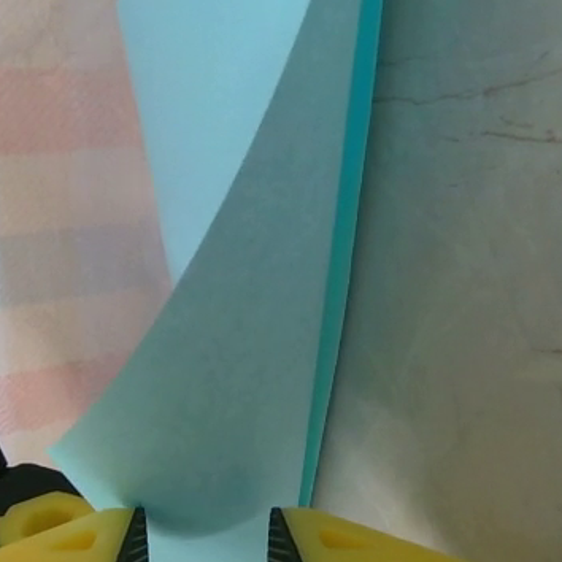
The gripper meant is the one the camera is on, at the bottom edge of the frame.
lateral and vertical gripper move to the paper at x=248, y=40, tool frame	right: 7 millimeters and up: 66 millimeters
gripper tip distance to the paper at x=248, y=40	78 millimeters
